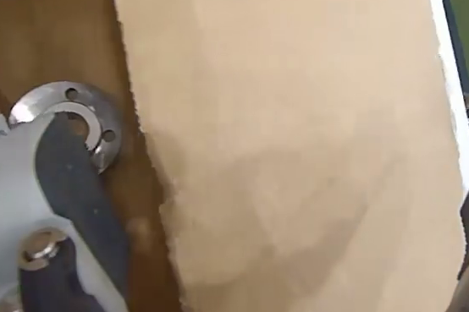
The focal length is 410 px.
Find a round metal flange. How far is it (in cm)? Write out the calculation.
Pixel: (84, 102)
Edge pixels: (28, 93), (120, 142)
Span in pixels = √((120 − 28)² + (142 − 93)²) = 104 px
Physical span ≈ 5.5 cm
Depth = focal length × physical span / span in pixels = 410 × 5.5 / 104 = 21.7 cm
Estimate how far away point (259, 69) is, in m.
0.14
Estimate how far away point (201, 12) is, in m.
0.14
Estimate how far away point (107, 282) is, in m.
0.09
